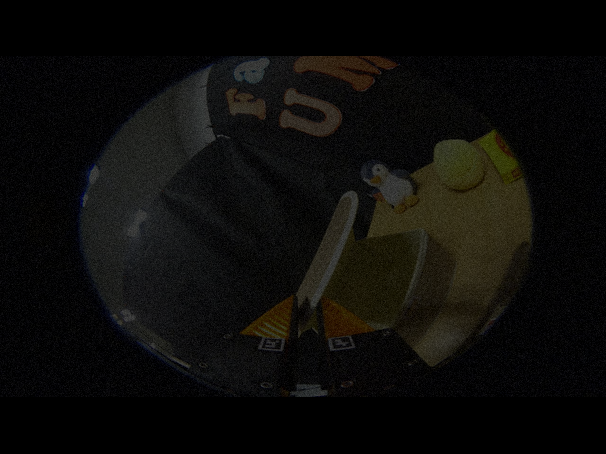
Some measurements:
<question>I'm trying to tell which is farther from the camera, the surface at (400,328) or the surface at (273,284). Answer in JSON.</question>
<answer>{"estimate": "surface at (273,284)"}</answer>
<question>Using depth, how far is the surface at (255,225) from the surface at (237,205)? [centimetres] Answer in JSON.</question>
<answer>{"estimate_cm": 17.8}</answer>
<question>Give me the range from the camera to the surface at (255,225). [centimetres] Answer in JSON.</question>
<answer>{"estimate_cm": 81.0}</answer>
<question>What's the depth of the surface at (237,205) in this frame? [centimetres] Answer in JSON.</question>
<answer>{"estimate_cm": 82.0}</answer>
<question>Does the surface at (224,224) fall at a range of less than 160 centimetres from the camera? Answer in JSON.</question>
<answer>{"estimate": true}</answer>
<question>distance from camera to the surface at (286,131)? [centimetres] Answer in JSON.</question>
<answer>{"estimate_cm": 69.5}</answer>
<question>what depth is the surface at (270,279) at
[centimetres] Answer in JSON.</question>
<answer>{"estimate_cm": 73.9}</answer>
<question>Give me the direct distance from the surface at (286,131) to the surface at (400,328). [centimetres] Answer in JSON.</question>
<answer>{"estimate_cm": 100.3}</answer>
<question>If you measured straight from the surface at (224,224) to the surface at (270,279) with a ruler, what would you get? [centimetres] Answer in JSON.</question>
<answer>{"estimate_cm": 41.7}</answer>
